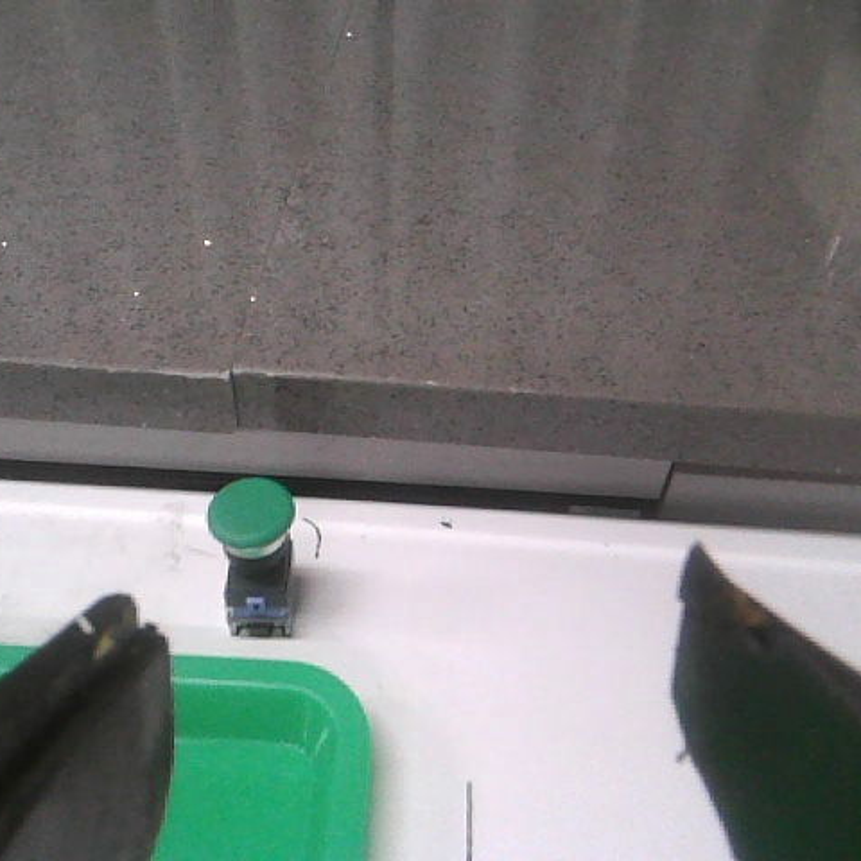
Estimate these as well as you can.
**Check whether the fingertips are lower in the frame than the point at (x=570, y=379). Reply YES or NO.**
YES

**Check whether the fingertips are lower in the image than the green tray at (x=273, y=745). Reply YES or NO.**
NO

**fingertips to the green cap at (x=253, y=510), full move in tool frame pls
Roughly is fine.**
7 centimetres to the left; 10 centimetres down; 25 centimetres forward

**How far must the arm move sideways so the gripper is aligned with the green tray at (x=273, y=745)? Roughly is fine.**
6 centimetres to the left

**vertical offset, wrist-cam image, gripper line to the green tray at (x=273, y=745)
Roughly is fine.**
20 centimetres down

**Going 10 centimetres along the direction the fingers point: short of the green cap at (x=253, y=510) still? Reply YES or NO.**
YES

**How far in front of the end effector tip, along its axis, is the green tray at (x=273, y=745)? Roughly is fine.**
21 centimetres

